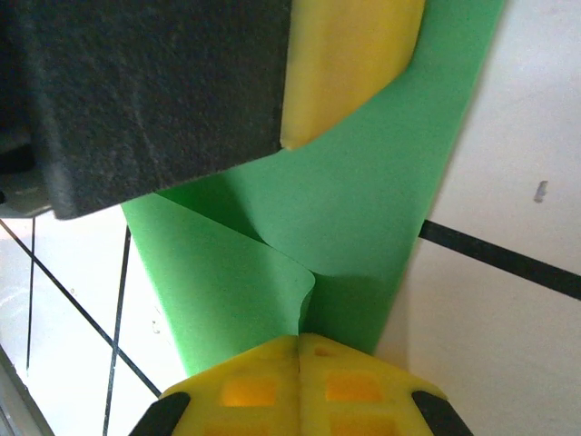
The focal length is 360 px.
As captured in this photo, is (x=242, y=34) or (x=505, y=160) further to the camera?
(x=505, y=160)

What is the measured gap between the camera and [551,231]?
0.061m

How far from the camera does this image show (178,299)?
0.125 metres

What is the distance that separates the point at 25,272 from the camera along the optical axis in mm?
224

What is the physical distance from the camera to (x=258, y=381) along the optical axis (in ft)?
0.230

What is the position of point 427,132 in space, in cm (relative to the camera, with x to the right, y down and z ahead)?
(2.7, -1.8, 7.1)

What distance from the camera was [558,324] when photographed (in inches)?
2.41

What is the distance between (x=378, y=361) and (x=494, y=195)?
40 mm

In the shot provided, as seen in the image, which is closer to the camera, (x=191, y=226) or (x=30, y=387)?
(x=191, y=226)

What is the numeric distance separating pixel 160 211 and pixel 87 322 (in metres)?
0.090

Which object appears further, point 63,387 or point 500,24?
point 63,387

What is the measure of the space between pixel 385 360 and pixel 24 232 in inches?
9.19

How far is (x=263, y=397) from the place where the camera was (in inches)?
2.68

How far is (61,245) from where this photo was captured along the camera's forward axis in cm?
18.7

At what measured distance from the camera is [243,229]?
104 millimetres

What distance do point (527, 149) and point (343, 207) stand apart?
3.8 centimetres

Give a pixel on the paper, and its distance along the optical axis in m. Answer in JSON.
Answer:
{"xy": [227, 291], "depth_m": 0.110}

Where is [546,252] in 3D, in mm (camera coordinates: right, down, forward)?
(44, 5, 62)
